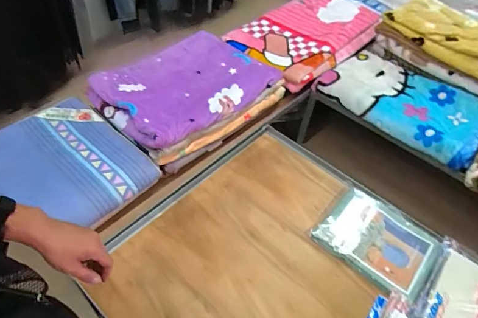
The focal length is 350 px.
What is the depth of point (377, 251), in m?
1.092
